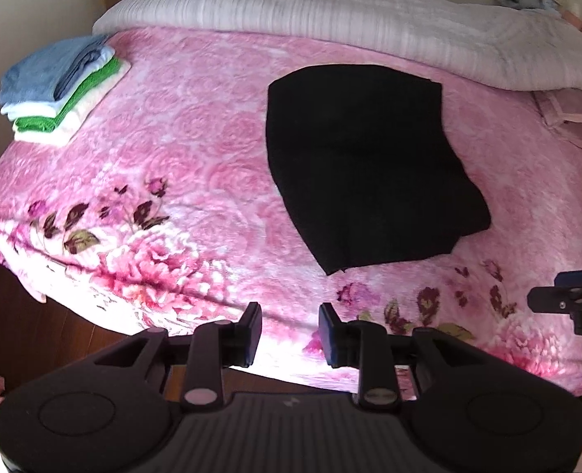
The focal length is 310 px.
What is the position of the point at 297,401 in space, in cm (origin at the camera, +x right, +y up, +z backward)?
(0.1, -3.7, -6.2)

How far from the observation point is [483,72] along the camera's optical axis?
69.2 cm

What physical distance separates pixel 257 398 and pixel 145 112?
691 millimetres

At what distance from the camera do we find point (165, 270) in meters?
0.428

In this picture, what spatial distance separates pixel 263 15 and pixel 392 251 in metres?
0.755

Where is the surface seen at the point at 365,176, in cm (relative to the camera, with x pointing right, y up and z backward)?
(12.4, 9.9, -49.6)

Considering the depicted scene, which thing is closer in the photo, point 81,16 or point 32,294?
point 32,294

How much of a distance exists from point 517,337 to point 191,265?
56.0cm

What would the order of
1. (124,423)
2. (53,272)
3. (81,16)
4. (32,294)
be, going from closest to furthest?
(124,423) → (53,272) → (32,294) → (81,16)

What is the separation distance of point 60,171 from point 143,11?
628 mm

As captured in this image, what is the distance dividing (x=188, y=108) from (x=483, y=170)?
668 millimetres

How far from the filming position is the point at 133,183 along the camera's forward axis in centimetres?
49.8

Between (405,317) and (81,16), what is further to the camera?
(81,16)

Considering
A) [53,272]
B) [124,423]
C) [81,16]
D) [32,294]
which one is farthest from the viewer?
[81,16]

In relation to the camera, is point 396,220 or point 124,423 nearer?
point 124,423

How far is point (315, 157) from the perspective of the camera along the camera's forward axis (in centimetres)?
51.4

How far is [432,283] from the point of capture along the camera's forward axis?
0.449 metres

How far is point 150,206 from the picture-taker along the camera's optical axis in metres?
0.477

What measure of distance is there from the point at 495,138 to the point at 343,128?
1.422ft

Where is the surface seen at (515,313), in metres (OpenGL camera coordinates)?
(0.401, -0.137, -0.428)

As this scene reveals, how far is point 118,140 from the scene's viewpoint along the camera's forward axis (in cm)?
54.4

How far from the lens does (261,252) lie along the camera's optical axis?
0.455 meters

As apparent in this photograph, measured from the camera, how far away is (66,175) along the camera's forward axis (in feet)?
1.598
